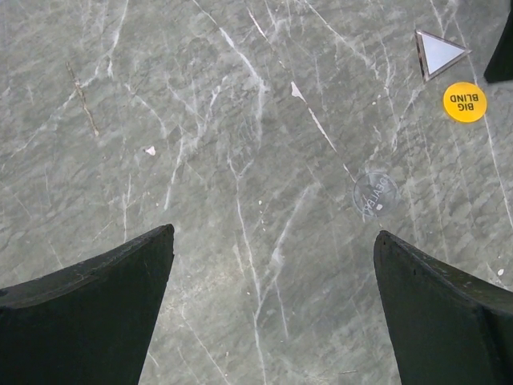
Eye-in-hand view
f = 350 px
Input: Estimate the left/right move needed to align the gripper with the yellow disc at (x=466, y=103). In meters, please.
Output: 0.209 meters right
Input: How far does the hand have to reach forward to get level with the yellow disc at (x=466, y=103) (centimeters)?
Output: 25.1 centimeters
